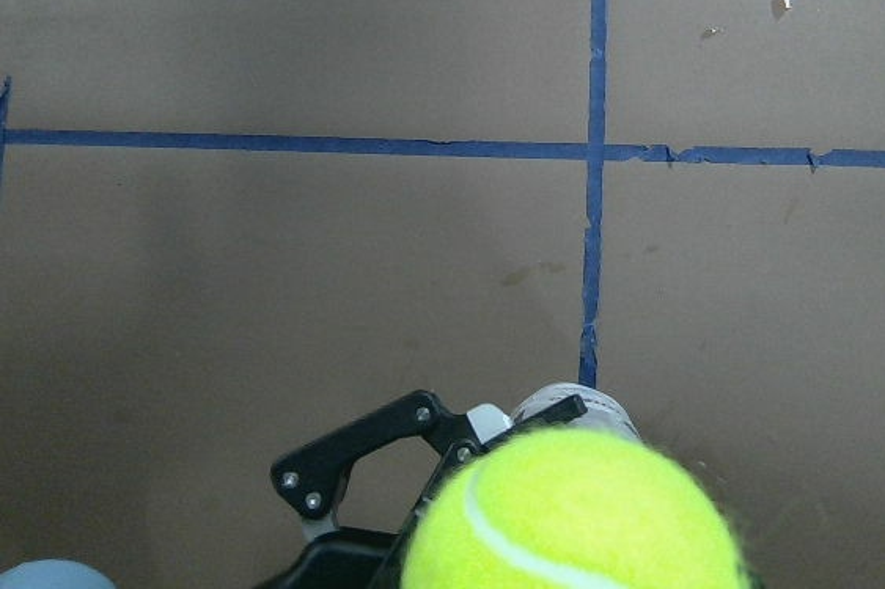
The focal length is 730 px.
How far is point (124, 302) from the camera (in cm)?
46.6
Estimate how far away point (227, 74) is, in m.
0.472
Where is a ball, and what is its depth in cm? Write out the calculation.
Position in the image: (568, 506)
Edges: (429, 508), (716, 508)
Size in the image = 716 - 429 = 287 px
True size ~ 5.8 cm
Distance from the camera = focal length * true size / size in the image = 730 * 5.8 / 287 = 14.8 cm
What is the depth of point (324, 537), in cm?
22.8
